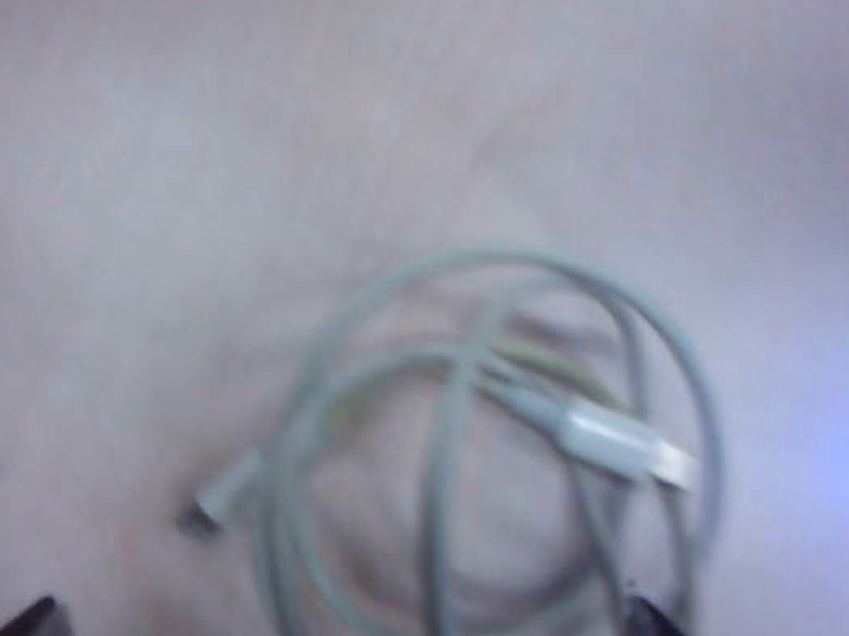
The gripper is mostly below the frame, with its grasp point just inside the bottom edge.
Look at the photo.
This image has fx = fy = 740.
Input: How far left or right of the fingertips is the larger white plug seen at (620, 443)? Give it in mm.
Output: right 50
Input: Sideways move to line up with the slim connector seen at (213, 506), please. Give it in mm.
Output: left 28
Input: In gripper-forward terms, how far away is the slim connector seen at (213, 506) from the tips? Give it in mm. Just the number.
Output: 39
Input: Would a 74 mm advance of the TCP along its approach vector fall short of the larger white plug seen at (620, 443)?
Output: no
